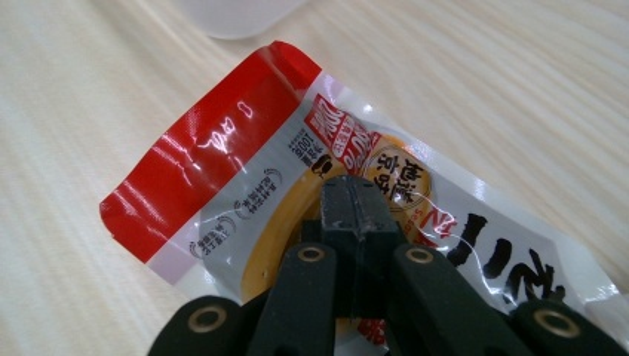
- the spot at pixel <469, 66> vs the spot at pixel <248, 272> closest: the spot at pixel <248, 272>
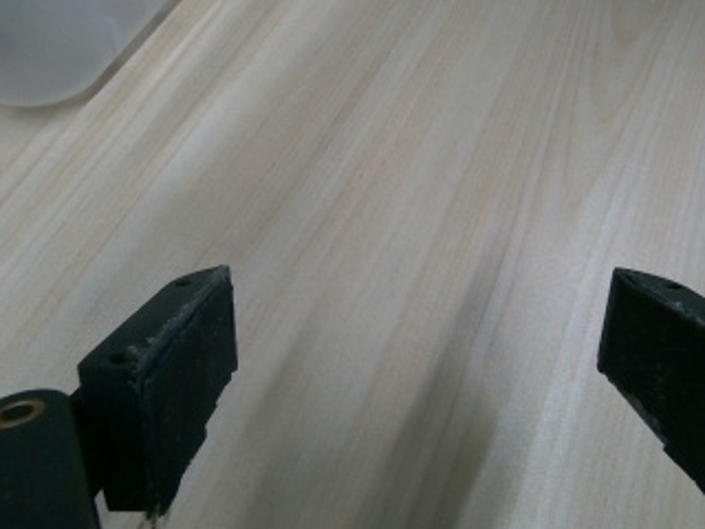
- the spot at pixel <675, 413> vs the spot at pixel <516, 455> closest: the spot at pixel <675, 413>
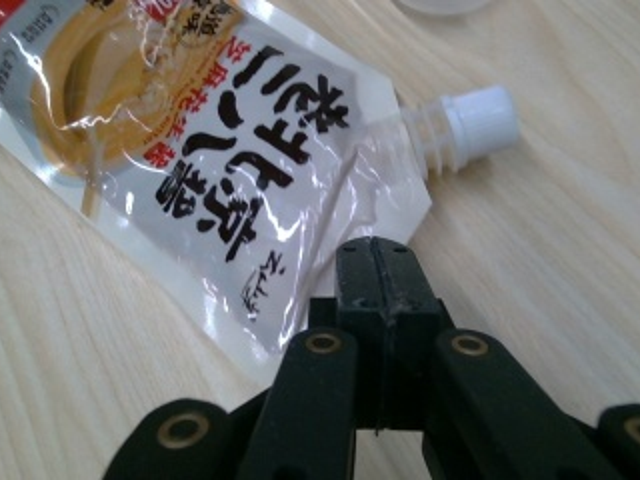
- the spot at pixel <237, 333> vs the spot at pixel <347, 333> closest: the spot at pixel <347, 333>
